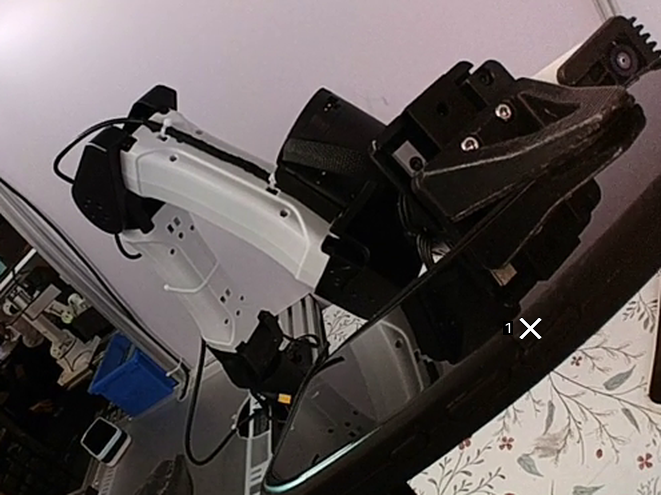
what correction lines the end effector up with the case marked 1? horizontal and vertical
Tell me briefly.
Approximately 0.037 m right and 0.052 m up.

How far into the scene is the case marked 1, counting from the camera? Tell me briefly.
Close to 0.057 m.

